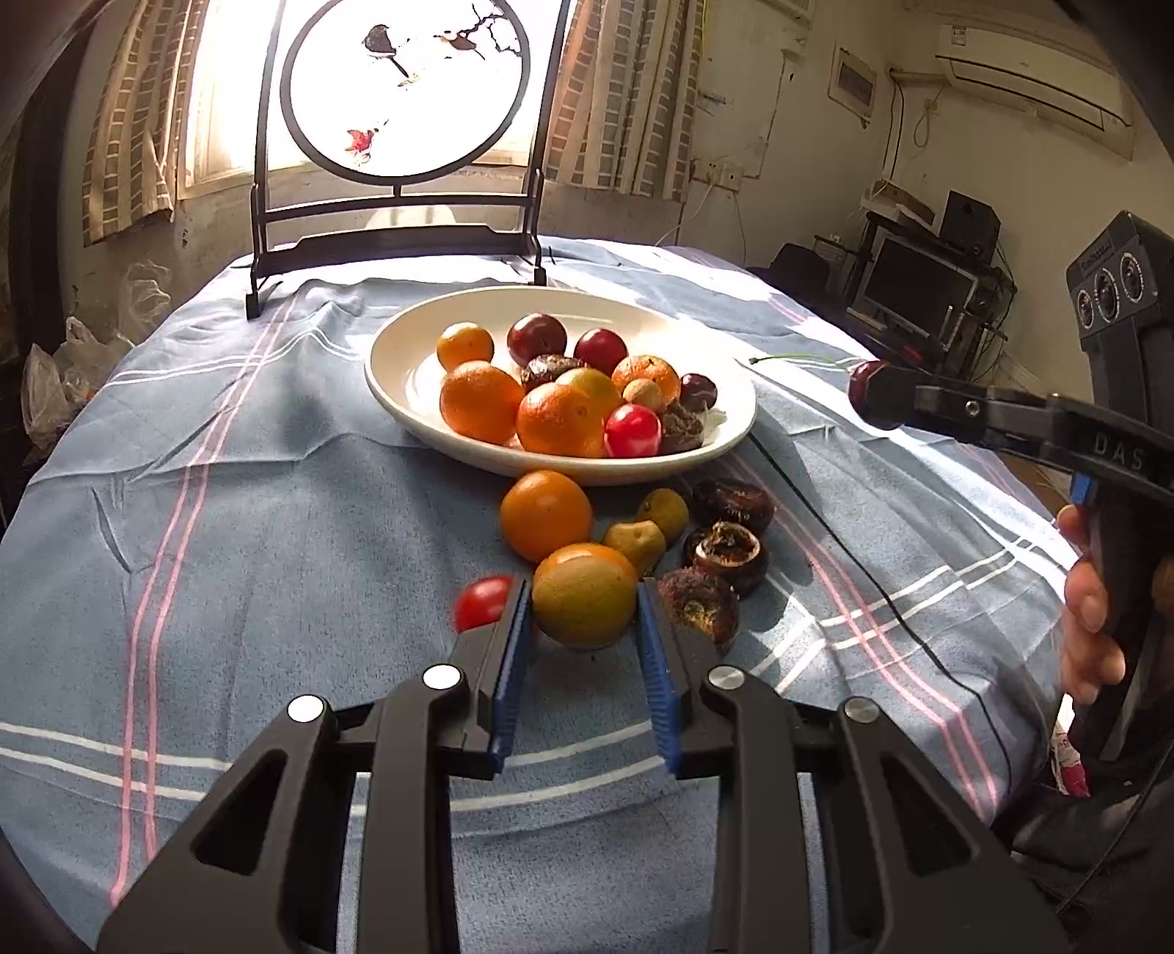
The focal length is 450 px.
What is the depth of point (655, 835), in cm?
10.7
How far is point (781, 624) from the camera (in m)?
0.175
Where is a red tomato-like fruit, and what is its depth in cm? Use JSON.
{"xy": [633, 428], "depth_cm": 22.3}
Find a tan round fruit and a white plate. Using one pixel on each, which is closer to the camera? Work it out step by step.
Tan round fruit: at (585, 591), depth ≈ 11.1 cm
White plate: at (405, 376), depth ≈ 27.0 cm
Depths: 11.1 < 27.0
Closer: tan round fruit
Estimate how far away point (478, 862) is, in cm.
9.4
